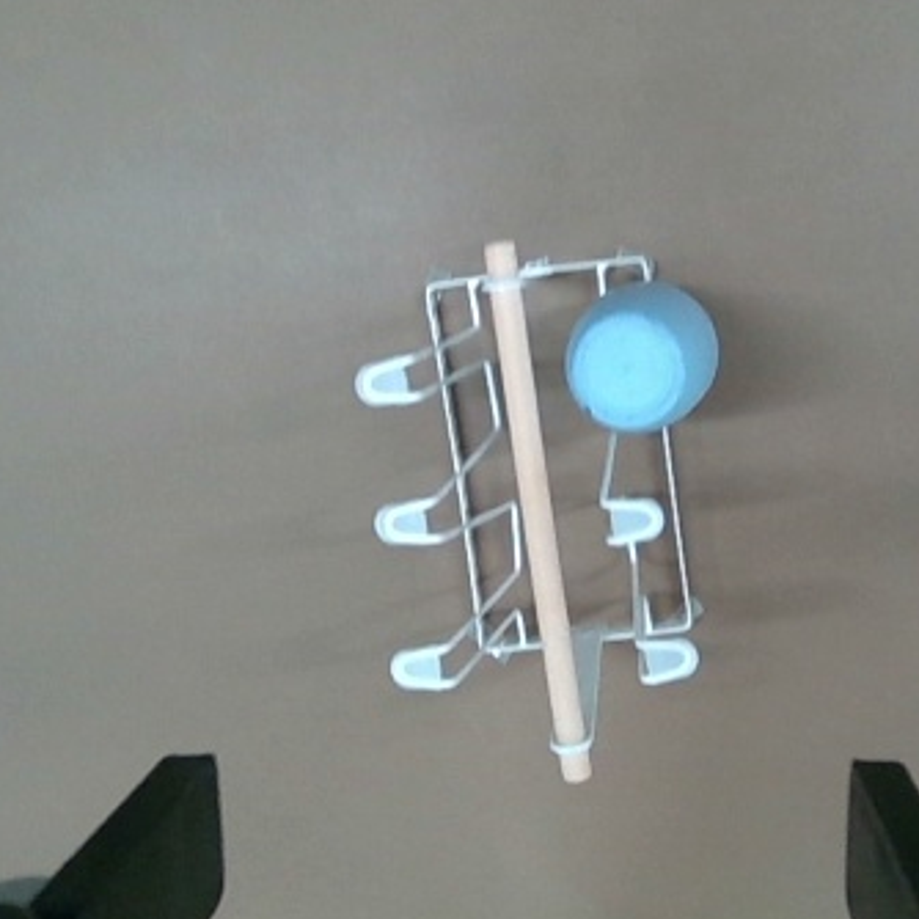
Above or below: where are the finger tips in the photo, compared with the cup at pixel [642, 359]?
In the photo, the finger tips are below the cup at pixel [642, 359].
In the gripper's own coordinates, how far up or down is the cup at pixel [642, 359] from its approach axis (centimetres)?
Move the gripper 6 centimetres up.
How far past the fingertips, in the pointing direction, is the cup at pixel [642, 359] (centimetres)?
Around 32 centimetres forward.
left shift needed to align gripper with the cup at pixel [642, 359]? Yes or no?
No
